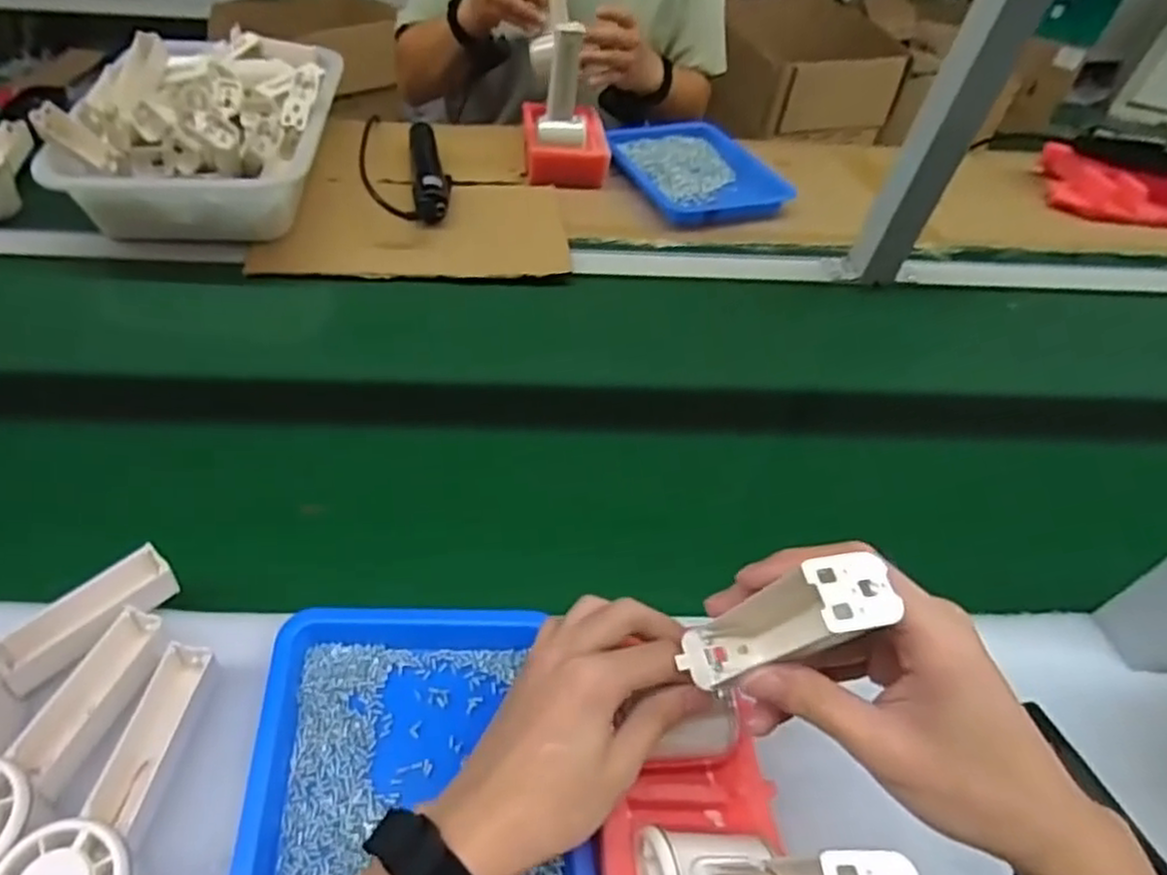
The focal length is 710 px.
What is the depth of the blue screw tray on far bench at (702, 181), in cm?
91.0
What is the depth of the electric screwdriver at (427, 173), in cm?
83.8
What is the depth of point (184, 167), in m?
0.732
